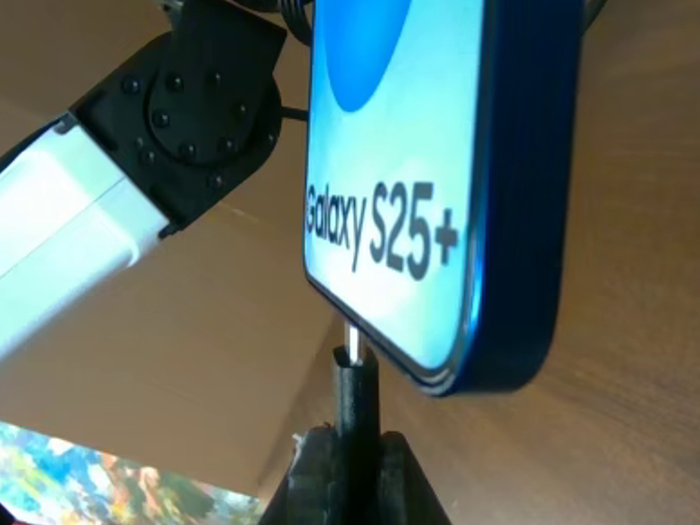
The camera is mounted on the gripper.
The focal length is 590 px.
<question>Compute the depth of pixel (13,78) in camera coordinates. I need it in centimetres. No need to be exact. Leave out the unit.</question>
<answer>78</answer>
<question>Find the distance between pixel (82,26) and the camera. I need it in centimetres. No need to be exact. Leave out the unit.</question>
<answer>78</answer>
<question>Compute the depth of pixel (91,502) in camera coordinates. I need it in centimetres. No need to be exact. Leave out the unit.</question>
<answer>232</answer>
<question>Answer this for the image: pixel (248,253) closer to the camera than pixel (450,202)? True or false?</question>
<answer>false</answer>
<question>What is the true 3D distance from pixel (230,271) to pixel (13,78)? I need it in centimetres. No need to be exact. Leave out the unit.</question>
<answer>38</answer>
